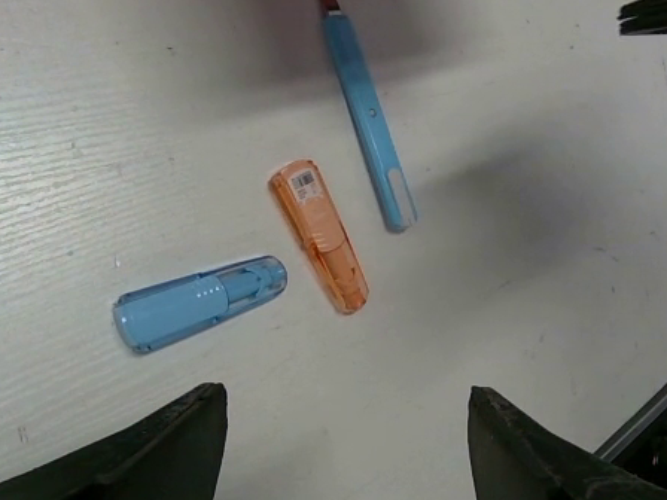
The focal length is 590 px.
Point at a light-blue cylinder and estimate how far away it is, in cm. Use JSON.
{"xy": [198, 302], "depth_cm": 27.0}
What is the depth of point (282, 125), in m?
0.312
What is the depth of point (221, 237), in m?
0.290
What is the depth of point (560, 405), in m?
0.436
